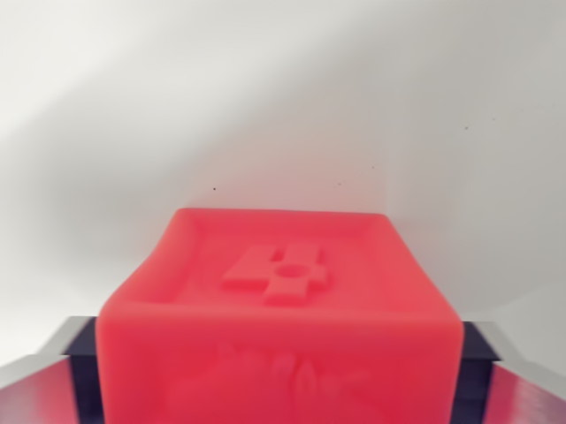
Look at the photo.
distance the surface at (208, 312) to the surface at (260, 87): 56 mm
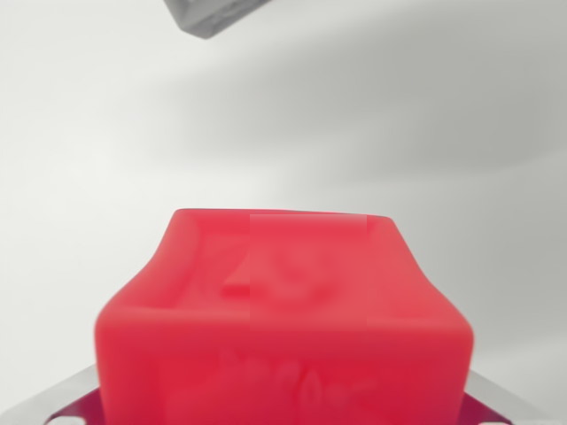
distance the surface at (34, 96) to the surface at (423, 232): 222 mm
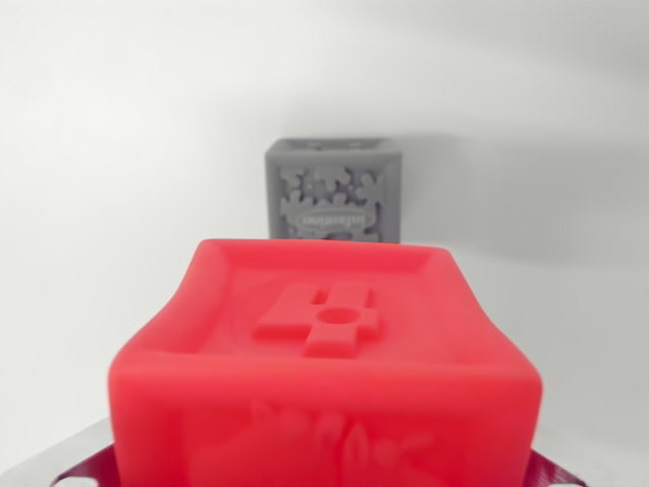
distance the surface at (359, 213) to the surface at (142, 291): 136 mm
